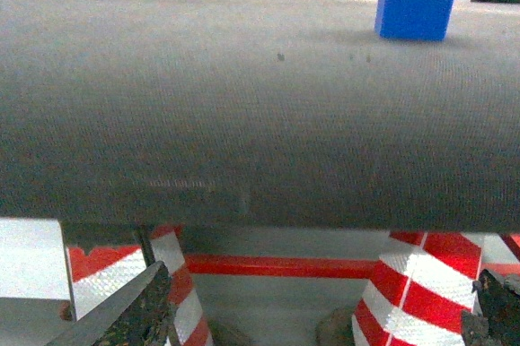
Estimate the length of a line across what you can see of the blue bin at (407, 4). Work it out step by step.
Real size ≈ 4.7 cm
Edge pixels: (378, 3), (451, 8)
Apparent size = √((451 - 378)² + (8 - 3)²) = 73 px
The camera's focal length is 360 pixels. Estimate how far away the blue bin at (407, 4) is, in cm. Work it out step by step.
Depth = focal length · real size / apparent size = 360 · 4.7 / 73 = 23.2 cm
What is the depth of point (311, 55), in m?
0.192
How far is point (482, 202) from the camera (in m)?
0.152
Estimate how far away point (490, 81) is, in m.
0.171
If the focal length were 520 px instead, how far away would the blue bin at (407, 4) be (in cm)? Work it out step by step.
Depth = focal length · real size / apparent size = 520 · 4.7 / 73 = 33.5 cm
